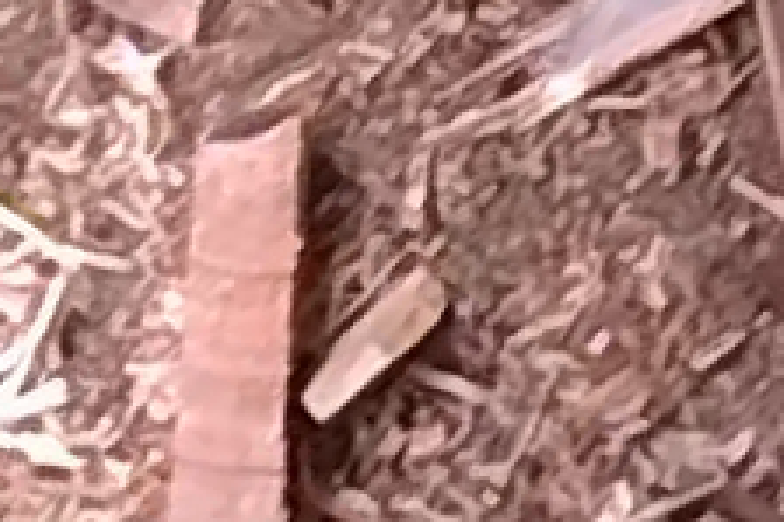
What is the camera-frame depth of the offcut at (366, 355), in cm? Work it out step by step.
Opposite edges: (305, 414), (439, 279)
Physical span across the line of sight ≈ 5.2 cm
Span in pixels = √((439 - 305)² + (414 - 279)²) = 190 px
Focal length ≈ 2040 px
Depth = focal length · physical span / span in pixels = 2040 · 5.2 / 190 = 55.8 cm
